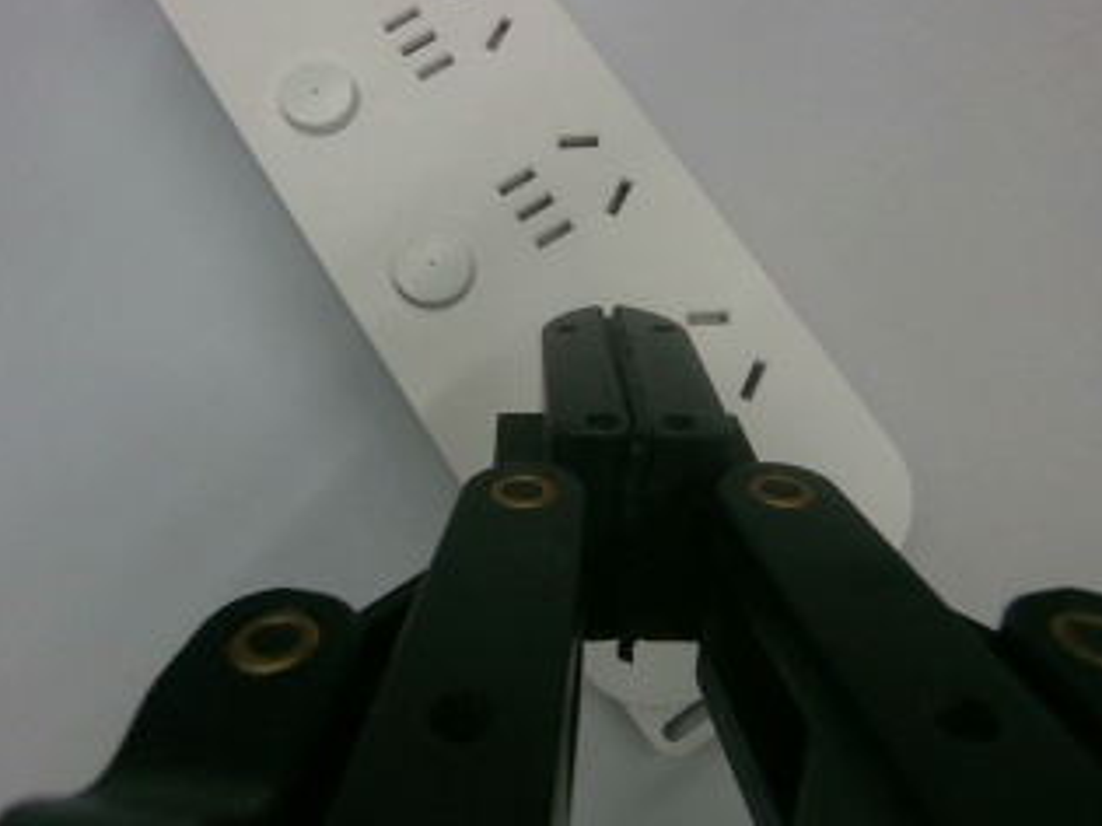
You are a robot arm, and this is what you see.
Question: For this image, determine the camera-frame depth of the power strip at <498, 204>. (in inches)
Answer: 5.6 inches

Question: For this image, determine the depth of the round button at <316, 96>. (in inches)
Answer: 5.7 inches

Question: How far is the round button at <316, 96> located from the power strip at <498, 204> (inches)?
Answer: 1.6 inches

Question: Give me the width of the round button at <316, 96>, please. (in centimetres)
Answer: 1.4 centimetres

